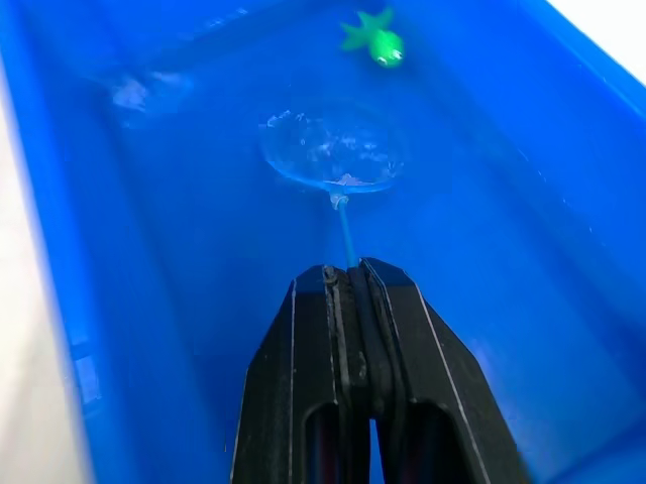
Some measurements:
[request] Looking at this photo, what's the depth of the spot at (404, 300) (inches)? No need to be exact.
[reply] Estimated at 3 inches.
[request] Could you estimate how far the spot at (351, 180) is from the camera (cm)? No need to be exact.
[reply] About 17 centimetres.
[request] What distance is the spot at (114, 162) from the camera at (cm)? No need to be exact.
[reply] Roughly 18 centimetres from the viewpoint.
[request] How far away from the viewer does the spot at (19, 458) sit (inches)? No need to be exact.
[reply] The depth is 5 inches.
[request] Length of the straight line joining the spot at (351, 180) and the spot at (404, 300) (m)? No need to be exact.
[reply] Looks like 0.11 metres.
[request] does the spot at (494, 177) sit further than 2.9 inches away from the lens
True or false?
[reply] true
